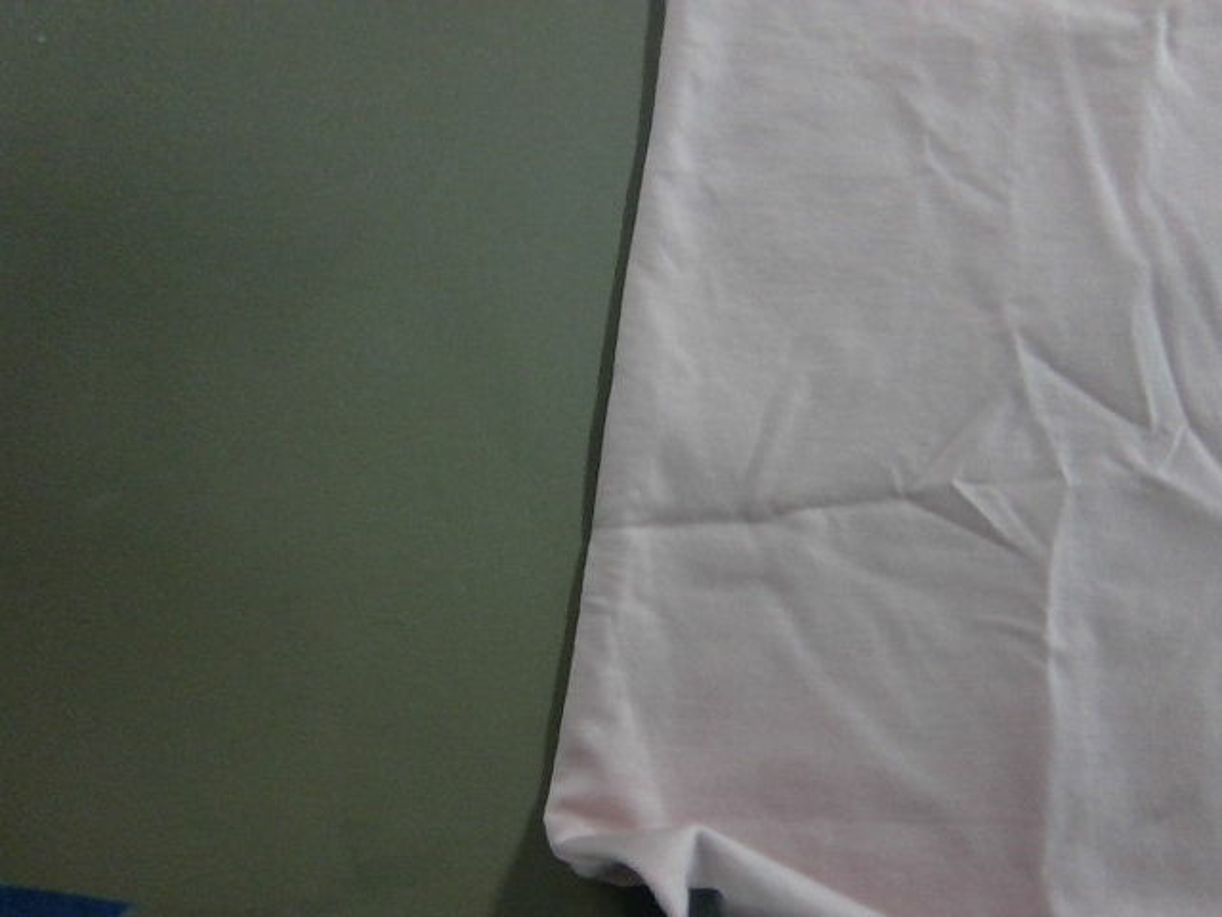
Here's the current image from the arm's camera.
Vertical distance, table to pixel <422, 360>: 0.000 m.
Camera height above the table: 0.188 m.
